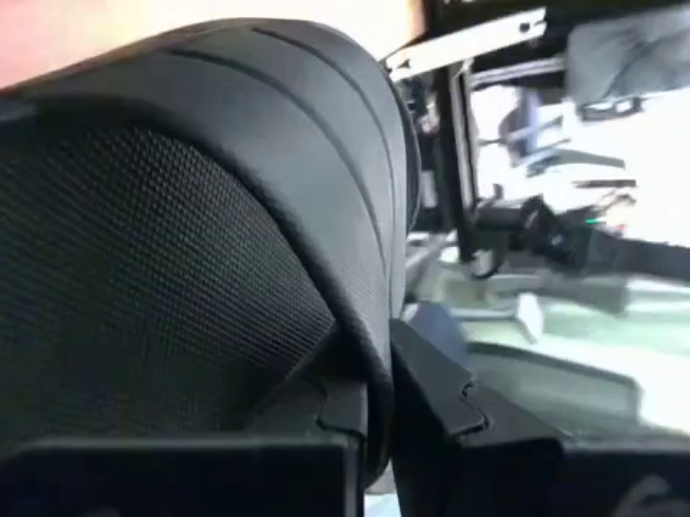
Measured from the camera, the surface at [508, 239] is 55.8 centimetres away.
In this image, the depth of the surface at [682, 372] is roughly 210.1 centimetres.
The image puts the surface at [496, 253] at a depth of 57.7 centimetres.
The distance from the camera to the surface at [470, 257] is 59.6 centimetres.
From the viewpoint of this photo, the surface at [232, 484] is 3.5 centimetres away.
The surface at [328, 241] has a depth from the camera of 7.9 centimetres.
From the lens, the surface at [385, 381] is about 7.9 centimetres away.
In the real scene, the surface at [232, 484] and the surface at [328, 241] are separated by 4.9 centimetres, point to point.
